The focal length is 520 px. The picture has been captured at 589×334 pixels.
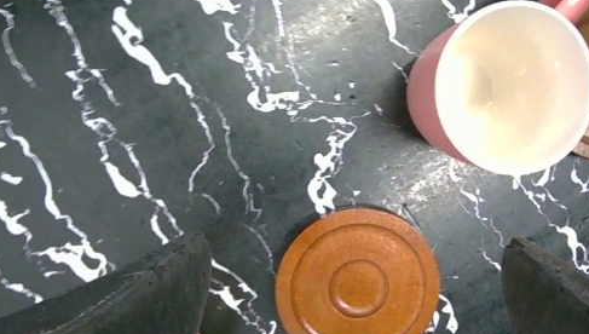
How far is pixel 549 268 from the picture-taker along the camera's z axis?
4.23 inches

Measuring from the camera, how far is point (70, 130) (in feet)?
1.111

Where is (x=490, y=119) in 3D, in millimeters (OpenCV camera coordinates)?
(126, -31, 323)

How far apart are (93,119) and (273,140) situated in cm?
11.0

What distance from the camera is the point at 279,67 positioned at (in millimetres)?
337

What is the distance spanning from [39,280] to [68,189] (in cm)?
6.1

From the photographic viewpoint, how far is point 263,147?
34.2 cm

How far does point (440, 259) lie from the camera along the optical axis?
1.154ft

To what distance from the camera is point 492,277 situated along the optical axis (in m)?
0.354

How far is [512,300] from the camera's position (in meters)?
0.132

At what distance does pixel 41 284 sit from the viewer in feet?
1.143

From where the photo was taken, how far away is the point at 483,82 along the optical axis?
32.4 centimetres

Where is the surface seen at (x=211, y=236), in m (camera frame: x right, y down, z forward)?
(-0.053, 0.045, 0.347)

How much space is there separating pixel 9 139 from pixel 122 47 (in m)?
0.088

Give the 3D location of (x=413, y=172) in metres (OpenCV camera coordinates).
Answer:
(0.080, 0.004, 0.345)

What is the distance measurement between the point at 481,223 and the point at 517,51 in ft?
0.410

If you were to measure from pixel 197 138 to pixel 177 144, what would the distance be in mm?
13

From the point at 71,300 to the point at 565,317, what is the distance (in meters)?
0.093
